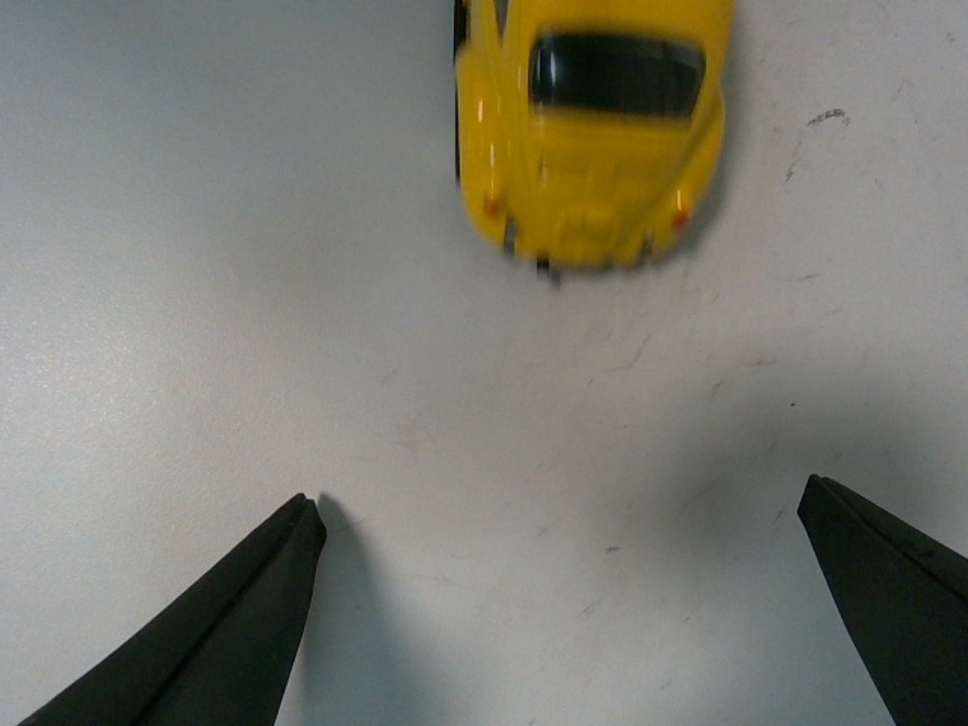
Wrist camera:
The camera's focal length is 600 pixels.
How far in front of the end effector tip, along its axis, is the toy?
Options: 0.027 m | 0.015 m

0.015 m

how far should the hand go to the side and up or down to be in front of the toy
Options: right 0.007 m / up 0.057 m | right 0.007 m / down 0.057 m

right 0.007 m / up 0.057 m

